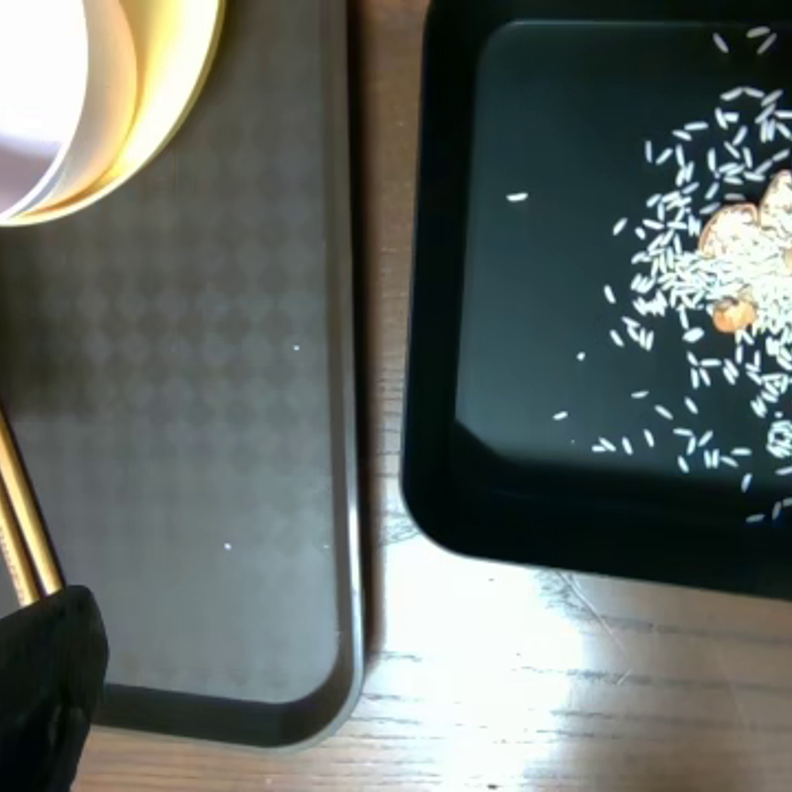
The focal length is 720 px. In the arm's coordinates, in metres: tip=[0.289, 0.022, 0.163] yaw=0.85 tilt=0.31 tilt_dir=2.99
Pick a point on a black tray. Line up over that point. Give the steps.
Black tray: pixel (553, 91)
Going straight down, the gripper lands at: (529, 410)
Offset right in the image ≈ 0.006 m
Offset up in the image ≈ 0.110 m
Image right, in the arm's axes = (cos(yaw), sin(yaw)) = (cos(0.85), sin(0.85)) = (0.660, 0.751)
Image up, in the arm's axes = (-sin(yaw), cos(yaw)) = (-0.751, 0.660)
Move = offset right × image right + offset up × image up = 0.006 × (0.660, 0.751) + 0.110 × (-0.751, 0.660) = (-0.079, 0.077) m
Goal = tip + move = (0.289, 0.022) + (-0.079, 0.077) = (0.210, 0.099) m
Length of the move = √((-0.079)² + 0.077²) = 0.110 m
Already lined up (within 0.02 m)? 0.110 ≥ 0.02, so no
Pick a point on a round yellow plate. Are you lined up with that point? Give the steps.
Round yellow plate: pixel (168, 86)
Going straight down, the gripper lands at: (529, 410)
Offset right in the image ≈ -0.123 m
Offset up in the image ≈ 0.111 m
Image right, in the arm's axes = (cos(yaw), sin(yaw)) = (cos(0.85), sin(0.85)) = (0.660, 0.751)
Image up, in the arm's axes = (-sin(yaw), cos(yaw)) = (-0.751, 0.660)
Move = offset right × image right + offset up × image up = -0.123 × (0.660, 0.751) + 0.111 × (-0.751, 0.660) = (-0.165, -0.019) m
Goal = tip + move = (0.289, 0.022) + (-0.165, -0.019) = (0.124, 0.003) m
Length of the move = √((-0.165)² + (-0.019)²) = 0.166 m
Lined up (within 0.02 m)? 0.166 ≥ 0.02, so no
